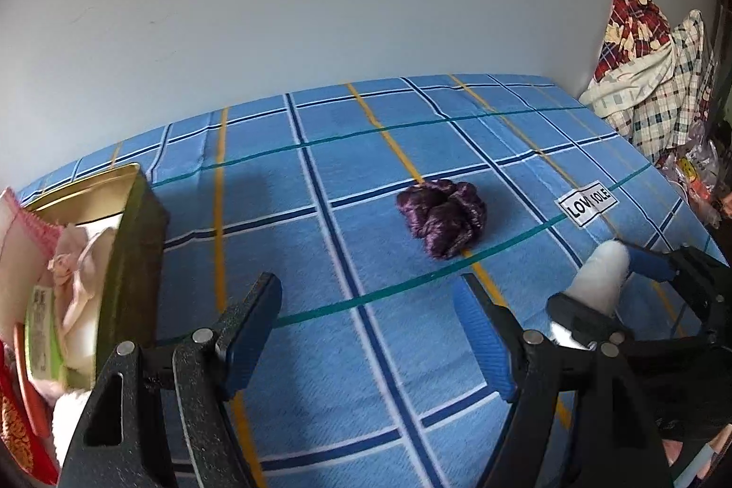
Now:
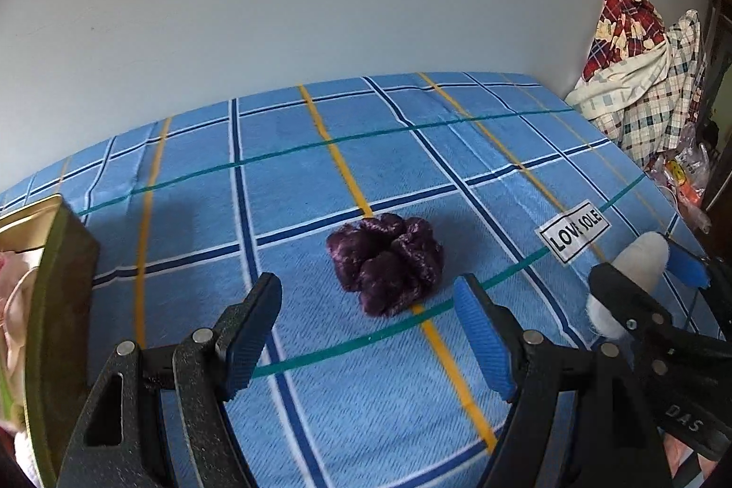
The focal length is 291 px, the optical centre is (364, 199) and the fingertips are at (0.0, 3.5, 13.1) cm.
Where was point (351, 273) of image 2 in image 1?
[421, 217]
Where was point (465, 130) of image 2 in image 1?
[492, 122]
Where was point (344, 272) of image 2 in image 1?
[415, 217]
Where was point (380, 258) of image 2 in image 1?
[443, 206]
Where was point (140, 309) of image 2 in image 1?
[220, 264]
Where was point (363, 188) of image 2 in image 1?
[415, 164]
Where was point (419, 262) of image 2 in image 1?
[472, 210]
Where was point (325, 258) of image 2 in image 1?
[393, 214]
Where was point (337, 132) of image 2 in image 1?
[386, 122]
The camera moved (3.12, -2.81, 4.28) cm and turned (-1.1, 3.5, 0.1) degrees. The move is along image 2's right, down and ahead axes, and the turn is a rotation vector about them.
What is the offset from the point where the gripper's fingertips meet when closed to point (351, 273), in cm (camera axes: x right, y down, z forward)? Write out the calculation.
In image 1: (421, 217)
Lens distortion: small
Without the rotation = (421, 217) rotated by (1.1, -3.5, -0.1) degrees = (403, 211)
Parallax in y = 211 − 273 = -62 px
Pixels from centre = 211 − 199 = 12 px
Depth = (focal length × move down − pixels from centre × move ahead) / parallax = (291 × (-2.81) − 12 × 4.28) / (-62) = (-817.71 − 51.36) / (-62) = -869.07 / (-62) = 14.0 cm
Right of the camera = (x − centre x) × depth / focal length = (351 − 364) × 14.0 / 291 = -0.6 cm
Down from the camera = (y − centre y) × depth / focal length = (273 − 199) × 14.0 / 291 = 3.6 cm
From the fingertips = (right, down, depth) − fingertips = (-0.6, 3.6, 14.0) − (0.0, 3.5, 13.1) = (-0.6, 0.1, 0.9) cm
Between the fingers? maybe
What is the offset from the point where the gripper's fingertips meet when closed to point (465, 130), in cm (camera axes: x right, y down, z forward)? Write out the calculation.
In image 1: (492, 122)
Lens distortion: too large to triangulate
Depth by eye ≈ 29.3 cm
Right of the camera ≈ 10.9 cm
Down from the camera ≈ -7.4 cm
From the fingertips = (right, down, depth) − fingertips = (10.9, -7.4, 29.3) − (0.0, 3.5, 13.1) = (10.9, -10.9, 16.2) cm
Between the fingers? no
